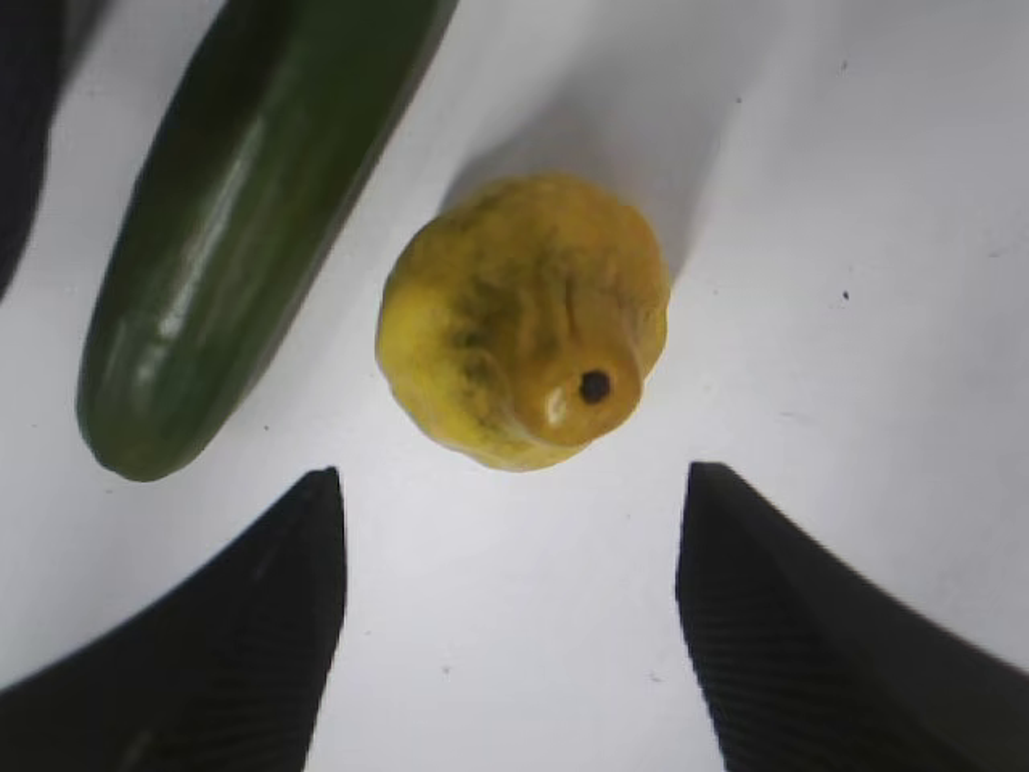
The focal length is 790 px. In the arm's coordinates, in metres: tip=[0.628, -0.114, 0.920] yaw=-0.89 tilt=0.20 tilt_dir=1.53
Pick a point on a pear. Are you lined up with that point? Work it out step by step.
Pear: at (523, 322)
Where the gripper would land: (533, 437)
Offset right in the image ≈ -0.003 m
Offset up in the image ≈ 0.020 m
Image right, in the arm's axes = (cos(yaw), sin(yaw)) = (cos(-0.89), sin(-0.89)) = (0.629, -0.777)
Image up, in the arm's axes = (-sin(yaw), cos(yaw)) = (0.777, 0.629)
Move = offset right · image right + offset up · image up = -0.003 · (0.629, -0.777) + 0.020 · (0.777, 0.629) = (0.014, 0.015) m
New position = tip + move = (0.628, -0.114) + (0.014, 0.015) = (0.642, -0.099) m
Length of the move = √(0.014² + 0.015²) = 0.021 m
Lined up (within 0.02 m)? 0.021 ≥ 0.02, so no
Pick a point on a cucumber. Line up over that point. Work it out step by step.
Cucumber: at (241, 225)
Where the gripper would land: (533, 437)
Offset right in the image ≈ -0.079 m
Offset up in the image ≈ 0.033 m
Image right, in the arm's axes = (cos(yaw), sin(yaw)) = (cos(-0.89), sin(-0.89)) = (0.629, -0.777)
Image up, in the arm's axes = (-sin(yaw), cos(yaw)) = (0.777, 0.629)
Move = offset right · image right + offset up · image up = -0.079 · (0.629, -0.777) + 0.033 · (0.777, 0.629) = (-0.024, 0.082) m
New position = tip + move = (0.628, -0.114) + (-0.024, 0.082) = (0.604, -0.032) m
Length of the move = √((-0.024)² + 0.082²) = 0.085 m
Lined up to begin with (within 0.02 m)? 0.085 ≥ 0.02, so no
